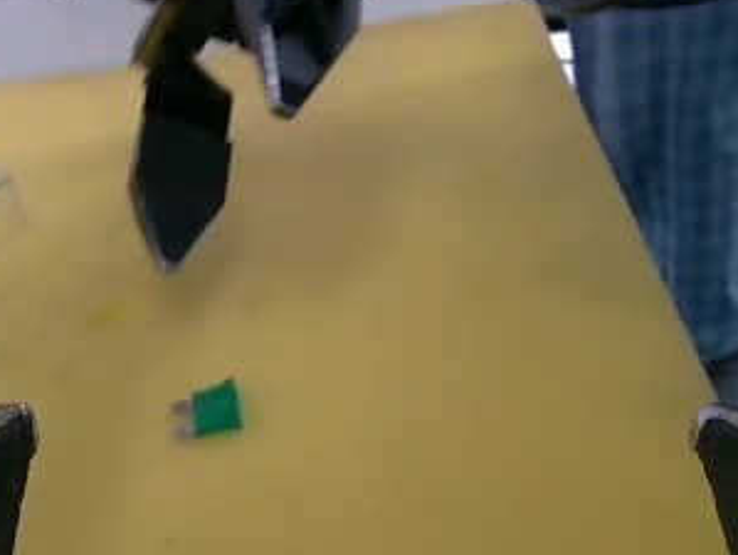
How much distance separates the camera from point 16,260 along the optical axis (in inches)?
13.49

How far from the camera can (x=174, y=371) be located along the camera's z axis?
0.274 meters

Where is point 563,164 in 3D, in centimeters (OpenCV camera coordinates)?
(6.8, -4.0, 35.6)

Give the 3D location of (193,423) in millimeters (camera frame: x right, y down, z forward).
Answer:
(-46, 38, 250)

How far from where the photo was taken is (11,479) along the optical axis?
3.53 inches

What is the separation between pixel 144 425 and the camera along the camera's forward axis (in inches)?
10.04

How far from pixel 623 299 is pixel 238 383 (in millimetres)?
110

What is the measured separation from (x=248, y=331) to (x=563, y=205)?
0.116 meters

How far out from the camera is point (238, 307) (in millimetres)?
298

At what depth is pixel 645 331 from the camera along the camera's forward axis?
0.881 ft

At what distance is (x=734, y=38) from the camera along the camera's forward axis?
3.285 ft

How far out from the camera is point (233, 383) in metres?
0.258

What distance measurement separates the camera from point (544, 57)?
0.440m

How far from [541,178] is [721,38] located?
2.415ft

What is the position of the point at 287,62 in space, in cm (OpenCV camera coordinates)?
(-2.1, -5.4, 24.9)
